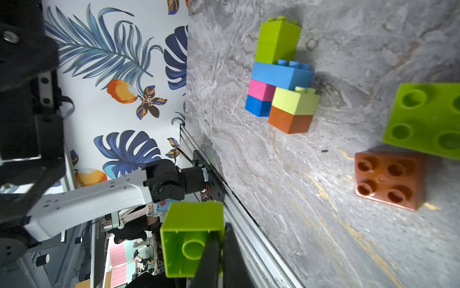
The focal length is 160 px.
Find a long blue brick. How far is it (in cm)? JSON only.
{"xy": [286, 75], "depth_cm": 16.0}
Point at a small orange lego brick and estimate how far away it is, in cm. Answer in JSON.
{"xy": [388, 175], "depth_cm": 10.8}
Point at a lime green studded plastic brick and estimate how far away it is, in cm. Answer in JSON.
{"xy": [192, 219], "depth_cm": 8.5}
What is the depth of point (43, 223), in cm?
27.4
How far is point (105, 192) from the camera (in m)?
0.31
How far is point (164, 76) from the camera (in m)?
0.58
